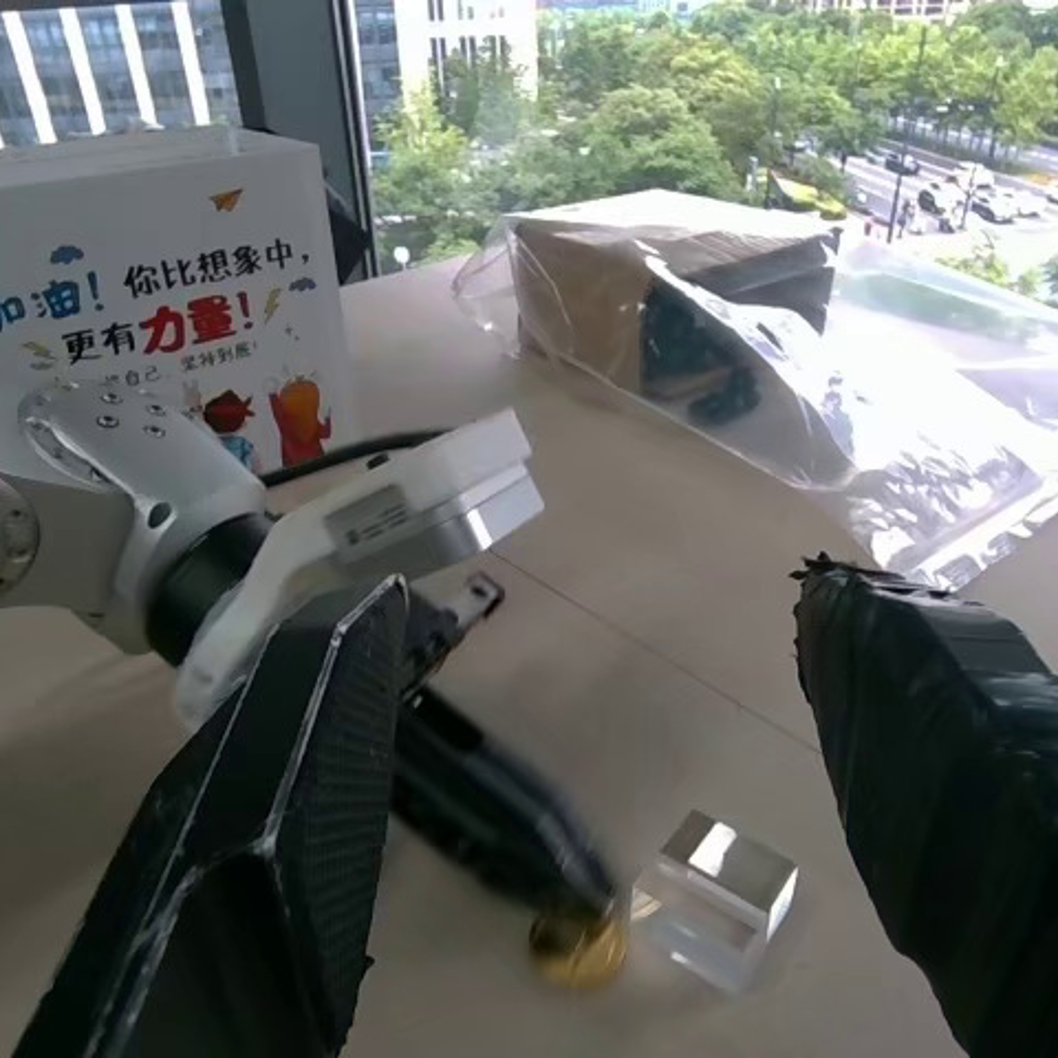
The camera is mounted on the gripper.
For the small shiny gold coin, the width is 0.022 meters.
Measured from the camera, the farther of the small shiny gold coin and the box at (159, 263) is the box.
